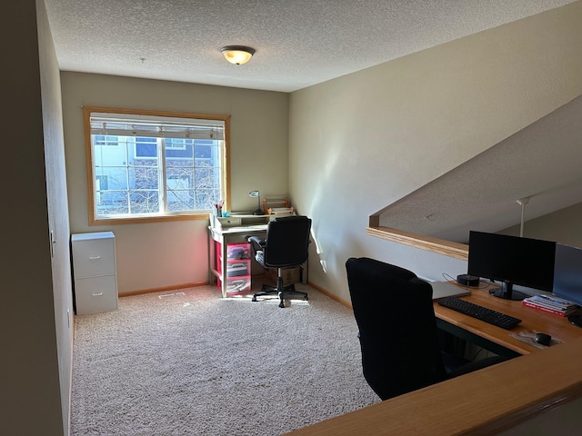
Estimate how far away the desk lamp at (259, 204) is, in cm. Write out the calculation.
Edges: (253, 190), (258, 215)
True size ~ 31.7 cm
Size in pixels = sqrt((258 - 253)**2 + (215 - 190)**2) = 25 px
Focal length ~ 390 px
Depth = focal length * true size / size in pixels = 390 * 31.7 / 25 = 494.5 cm
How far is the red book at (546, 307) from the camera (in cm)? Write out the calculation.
Edges: (523, 300), (569, 313)
True size ~ 25.3 cm
Size in pixels = sqrt((569 - 523)**2 + (313 - 300)**2) = 48 px
Depth = focal length * true size / size in pixels = 390 * 25.3 / 48 = 205.6 cm
